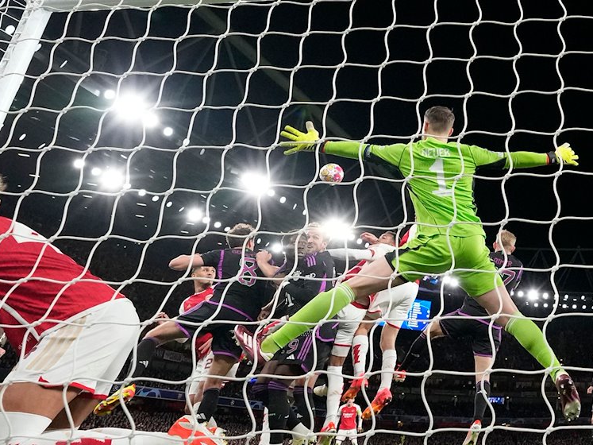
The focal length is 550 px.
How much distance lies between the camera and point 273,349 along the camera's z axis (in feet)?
9.45

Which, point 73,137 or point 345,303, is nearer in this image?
point 345,303

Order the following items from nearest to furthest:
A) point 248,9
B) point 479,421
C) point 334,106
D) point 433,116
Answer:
point 433,116 < point 479,421 < point 248,9 < point 334,106

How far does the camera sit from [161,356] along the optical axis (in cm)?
1388

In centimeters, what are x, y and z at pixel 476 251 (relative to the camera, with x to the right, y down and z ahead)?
(98, 16, 297)

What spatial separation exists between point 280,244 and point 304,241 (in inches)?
259

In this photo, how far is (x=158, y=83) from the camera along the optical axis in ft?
31.0

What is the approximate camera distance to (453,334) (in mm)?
4652

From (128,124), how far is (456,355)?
13251 mm

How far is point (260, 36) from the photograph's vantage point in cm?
294

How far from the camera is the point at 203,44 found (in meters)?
9.07

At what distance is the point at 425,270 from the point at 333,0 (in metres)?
1.59

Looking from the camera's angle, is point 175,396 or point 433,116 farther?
point 175,396

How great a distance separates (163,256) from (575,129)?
14070mm

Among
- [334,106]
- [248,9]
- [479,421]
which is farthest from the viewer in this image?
[334,106]

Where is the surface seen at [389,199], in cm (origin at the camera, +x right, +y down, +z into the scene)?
(228, -57, 1346)

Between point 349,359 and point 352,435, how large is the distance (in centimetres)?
1340

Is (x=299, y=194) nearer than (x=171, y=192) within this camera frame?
No

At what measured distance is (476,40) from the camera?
831 cm

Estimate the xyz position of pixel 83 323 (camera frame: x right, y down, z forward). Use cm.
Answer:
(-81, 38, 210)

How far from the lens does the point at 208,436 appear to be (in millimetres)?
2070

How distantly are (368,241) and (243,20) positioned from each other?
5311mm

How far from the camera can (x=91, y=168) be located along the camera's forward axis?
1216 cm
